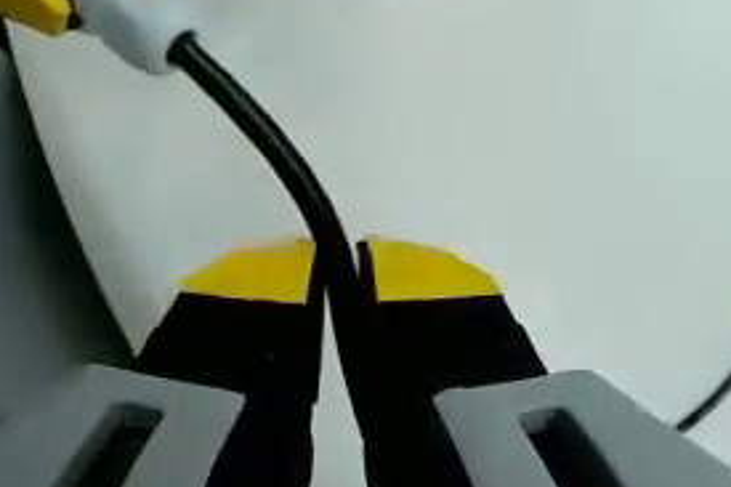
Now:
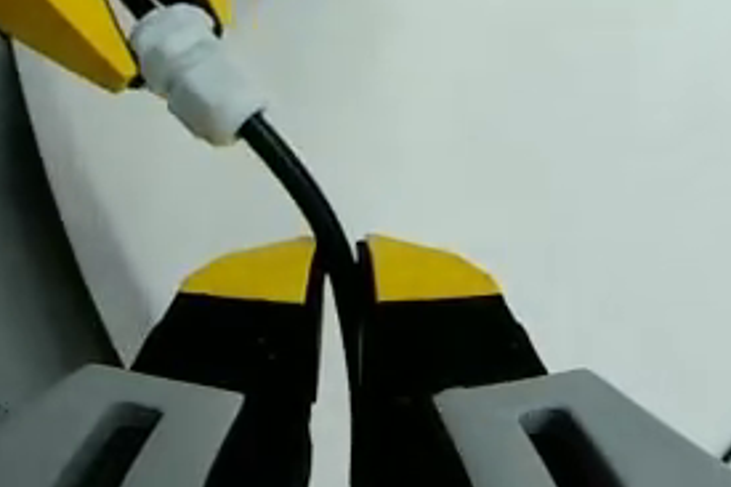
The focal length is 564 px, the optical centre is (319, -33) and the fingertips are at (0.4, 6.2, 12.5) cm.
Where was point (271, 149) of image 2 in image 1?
[222, 89]
